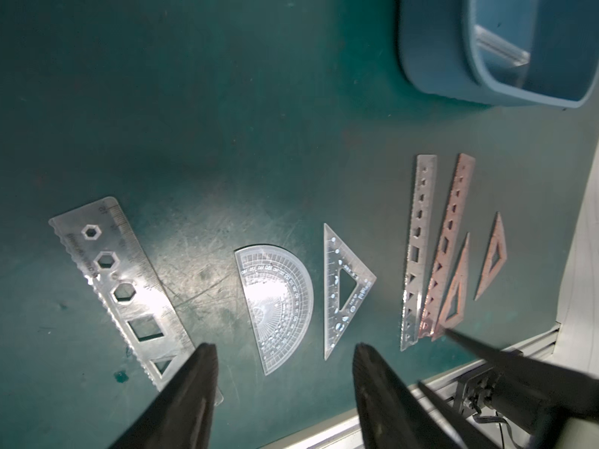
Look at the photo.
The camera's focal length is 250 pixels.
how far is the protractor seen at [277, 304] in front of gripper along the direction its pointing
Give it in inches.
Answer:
3.4 inches ahead.
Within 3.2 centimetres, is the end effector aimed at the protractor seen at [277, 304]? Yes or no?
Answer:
no
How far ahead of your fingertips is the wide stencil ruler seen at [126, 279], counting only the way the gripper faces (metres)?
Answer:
0.054 metres forward.
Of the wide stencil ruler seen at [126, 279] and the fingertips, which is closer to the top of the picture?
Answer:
The wide stencil ruler seen at [126, 279] is nearer the top of the picture than the fingertips.
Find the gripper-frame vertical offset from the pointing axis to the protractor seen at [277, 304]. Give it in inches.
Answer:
Go 2.3 inches down.
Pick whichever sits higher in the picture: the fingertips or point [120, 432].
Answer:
The fingertips are higher in the picture.
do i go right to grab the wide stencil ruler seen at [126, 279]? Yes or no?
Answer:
no
